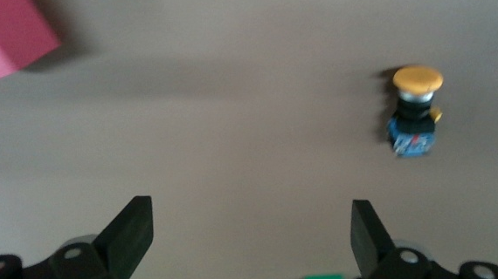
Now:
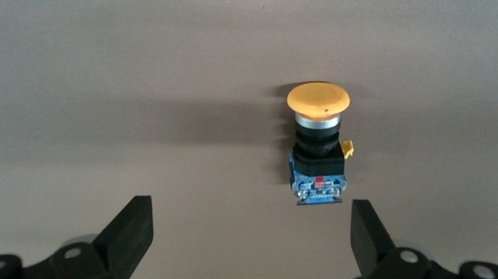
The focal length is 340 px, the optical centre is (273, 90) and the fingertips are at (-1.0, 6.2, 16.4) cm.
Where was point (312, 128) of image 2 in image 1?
[412, 102]
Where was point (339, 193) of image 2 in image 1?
[428, 149]
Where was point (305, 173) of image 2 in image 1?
[406, 132]
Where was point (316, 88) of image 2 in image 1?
[417, 70]
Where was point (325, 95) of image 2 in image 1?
[424, 76]
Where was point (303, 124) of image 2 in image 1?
[405, 98]
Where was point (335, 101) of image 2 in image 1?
[431, 81]
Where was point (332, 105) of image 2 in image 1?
[429, 84]
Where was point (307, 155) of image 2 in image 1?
[408, 119]
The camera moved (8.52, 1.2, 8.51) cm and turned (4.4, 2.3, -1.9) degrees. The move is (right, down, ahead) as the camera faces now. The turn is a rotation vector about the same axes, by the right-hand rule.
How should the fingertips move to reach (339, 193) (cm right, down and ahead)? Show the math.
In image 1: (428, 149)
Lens distortion: small
Without the rotation = (428, 149) rotated by (-4.4, -2.3, 1.9) degrees = (412, 180)
Shift in x = 412 - 339 = 73 px
Pixels from centre = 412 - 273 = 139 px
Depth = (focal length * move right - pixels from centre * move ahead) / shift = (340 * 8.52 - 139 * 8.51) / 73 = (2896.8 - 1182.89) / 73 = 1713.91 / 73 = 23.5 cm
Right of the camera ~ 4.6 cm
Down from the camera ~ 7.3 cm
From the fingertips = (right, down, depth) - fingertips = (4.6, 7.3, 23.5) - (-1.0, 6.2, 16.4) = (5.6, 1.1, 7.1) cm
Between the fingers? no
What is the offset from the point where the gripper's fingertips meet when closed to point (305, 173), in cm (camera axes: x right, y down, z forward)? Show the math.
In image 1: (406, 132)
Lens distortion: small
Without the rotation = (406, 132) rotated by (-4.4, -2.3, 1.9) degrees = (390, 162)
Shift in x = 390 - 305 = 85 px
Pixels from centre = 390 - 273 = 117 px
Depth = (focal length * move right - pixels from centre * move ahead) / shift = (340 * 8.52 - 117 * 8.51) / 85 = (2896.8 - 995.67) / 85 = 1901.13 / 85 = 22.4 cm
Right of the camera = (x - centre x) * depth / focal length = (305 - 273) * 22.4 / 340 = 2.1 cm
Down from the camera = (y - centre y) * depth / focal length = (173 - 90) * 22.4 / 340 = 5.5 cm
From the fingertips = (right, down, depth) - fingertips = (2.1, 5.5, 22.4) - (-1.0, 6.2, 16.4) = (3.1, -0.7, 6.0) cm
Between the fingers? no
